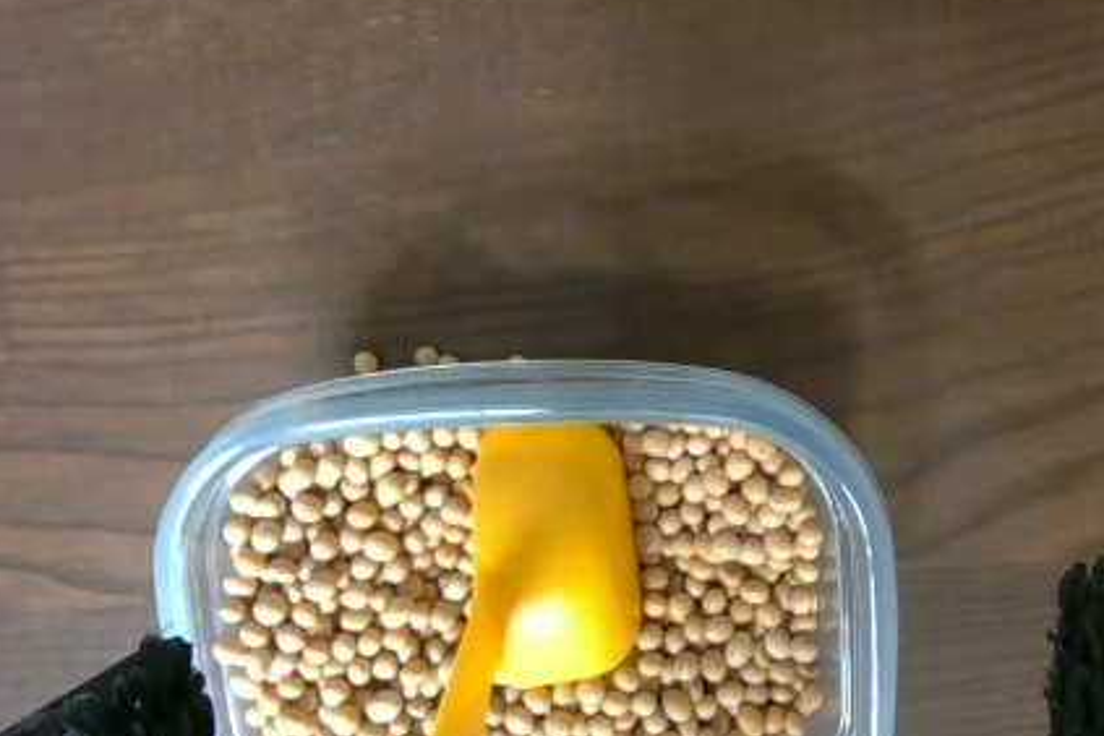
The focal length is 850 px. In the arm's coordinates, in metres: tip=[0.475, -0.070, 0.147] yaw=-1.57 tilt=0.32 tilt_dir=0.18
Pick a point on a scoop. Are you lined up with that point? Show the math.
Scoop: at (557, 570)
Going straight down, the gripper lands at: (625, 484)
Gap right in the image ≈ -0.014 m
Gap up in the image ≈ -0.015 m
Image right, in the arm's axes = (cos(yaw), sin(yaw)) = (cos(-1.57), sin(-1.57)) = (0.001, -1.000)
Image up, in the arm's axes = (-sin(yaw), cos(yaw)) = (1.000, 0.001)
Move = gap right · image right + gap up · image up = -0.014 · (0.001, -1.000) + (-0.015) · (1.000, 0.001) = (-0.015, 0.014) m
New position = tip + move = (0.475, -0.070) + (-0.015, 0.014) = (0.460, -0.056) m
Distance to move = √((-0.015)² + 0.014²) = 0.021 m
Lined up (within 0.02 m)? 0.021 ≥ 0.02, so no
